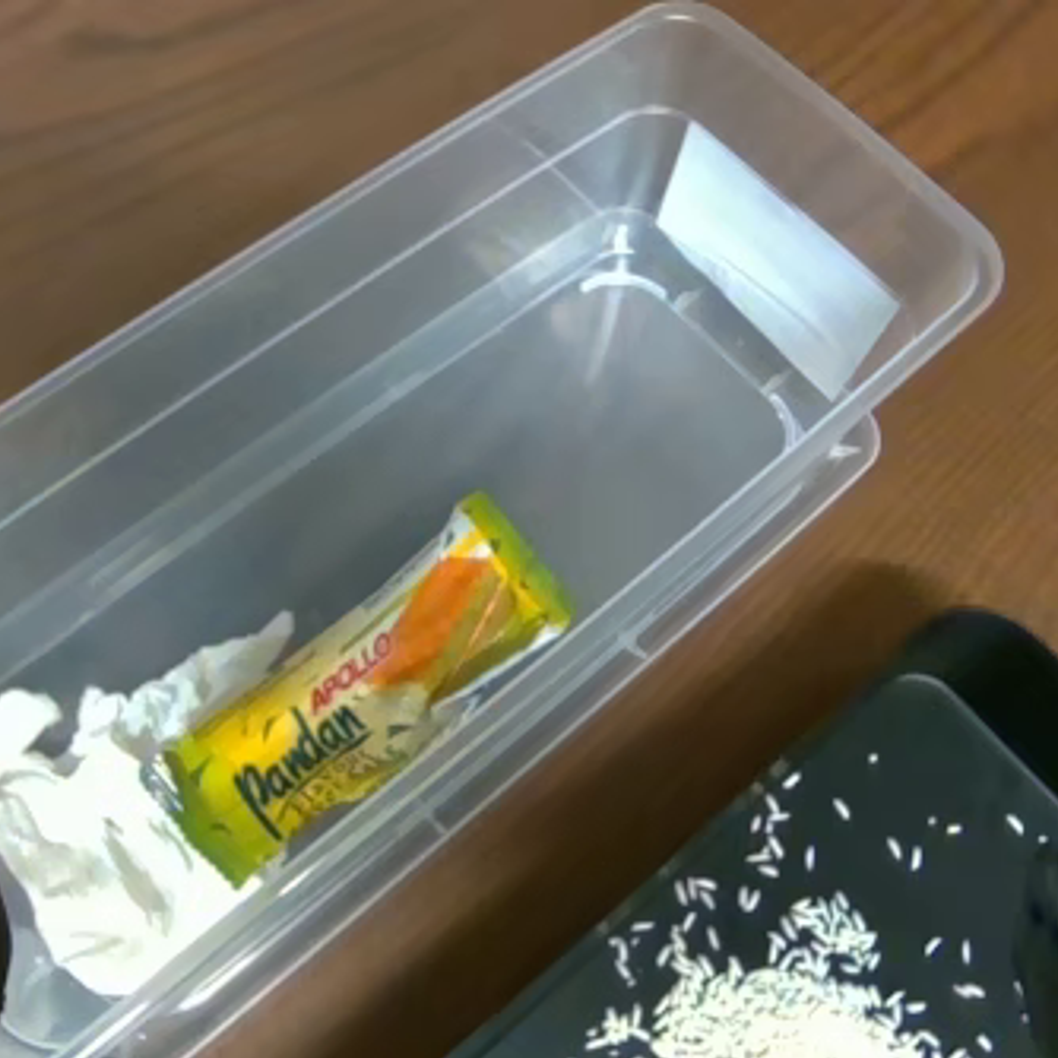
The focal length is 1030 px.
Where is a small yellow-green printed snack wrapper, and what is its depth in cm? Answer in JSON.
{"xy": [293, 755], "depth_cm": 29.4}
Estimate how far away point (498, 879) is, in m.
0.306
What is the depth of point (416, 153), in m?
0.276
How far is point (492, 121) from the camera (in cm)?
28.6
